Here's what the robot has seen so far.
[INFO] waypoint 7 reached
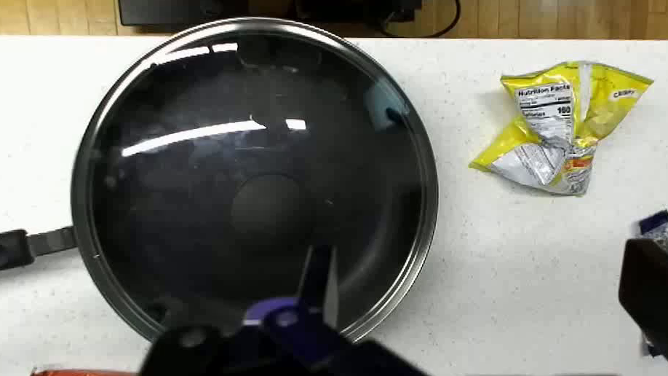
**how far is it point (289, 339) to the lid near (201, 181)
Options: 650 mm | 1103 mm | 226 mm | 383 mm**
383 mm

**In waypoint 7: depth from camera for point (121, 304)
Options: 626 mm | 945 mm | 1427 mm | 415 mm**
415 mm

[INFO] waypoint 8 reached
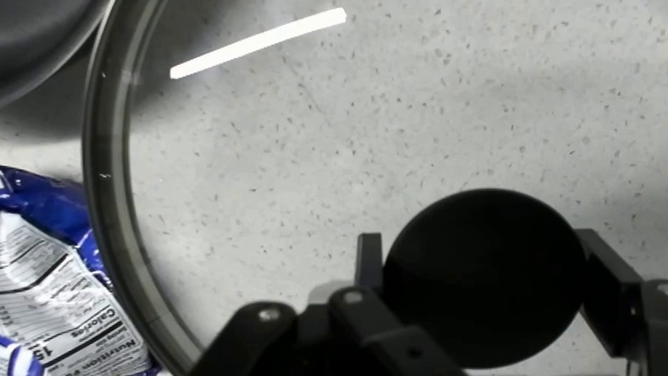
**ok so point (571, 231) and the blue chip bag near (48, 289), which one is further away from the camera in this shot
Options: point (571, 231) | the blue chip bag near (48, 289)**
the blue chip bag near (48, 289)

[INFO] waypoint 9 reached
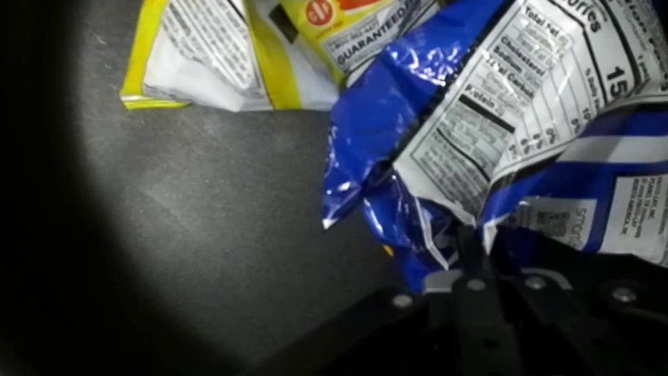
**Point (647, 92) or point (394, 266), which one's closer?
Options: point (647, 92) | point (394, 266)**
point (647, 92)

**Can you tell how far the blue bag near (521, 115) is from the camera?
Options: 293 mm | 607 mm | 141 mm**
141 mm

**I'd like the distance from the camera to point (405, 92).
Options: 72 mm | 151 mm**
151 mm

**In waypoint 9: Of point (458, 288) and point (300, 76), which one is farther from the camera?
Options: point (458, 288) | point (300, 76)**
point (300, 76)

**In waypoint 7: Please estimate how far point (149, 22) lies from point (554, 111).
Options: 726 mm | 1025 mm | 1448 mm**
1025 mm

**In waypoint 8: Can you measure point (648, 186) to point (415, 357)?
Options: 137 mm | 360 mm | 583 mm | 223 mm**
223 mm

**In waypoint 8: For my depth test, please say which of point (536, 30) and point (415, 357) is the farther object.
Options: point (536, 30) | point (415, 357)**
point (536, 30)

